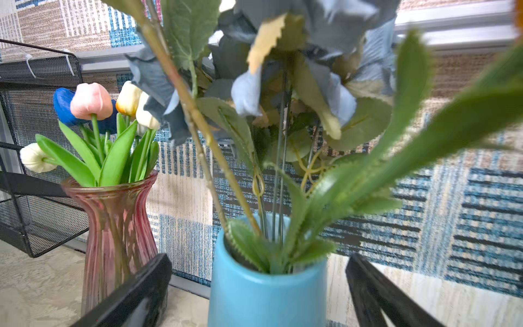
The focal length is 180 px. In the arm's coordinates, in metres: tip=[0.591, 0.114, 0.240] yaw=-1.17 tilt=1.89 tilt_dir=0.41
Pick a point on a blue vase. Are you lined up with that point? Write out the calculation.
Blue vase: pixel (238, 291)
Going straight down, the gripper lands at: (256, 280)
Offset right in the picture: about -0.009 m
Offset up in the picture: about 0.004 m
Picture right, in the arm's axes = (cos(yaw), sin(yaw)) = (cos(-1.17), sin(-1.17)) = (0.390, -0.921)
Picture up, in the arm's axes = (-sin(yaw), cos(yaw)) = (0.921, 0.390)
Move = offset right * picture right + offset up * picture up = -0.009 * (0.390, -0.921) + 0.004 * (0.921, 0.390) = (0.000, 0.010) m
Goal = tip + move = (0.591, 0.114) + (0.000, 0.010) = (0.591, 0.124) m
Length of the move = sqrt(0.000^2 + 0.010^2) = 0.010 m
Lined up (within 0.02 m)? 0.010 < 0.02, so yes
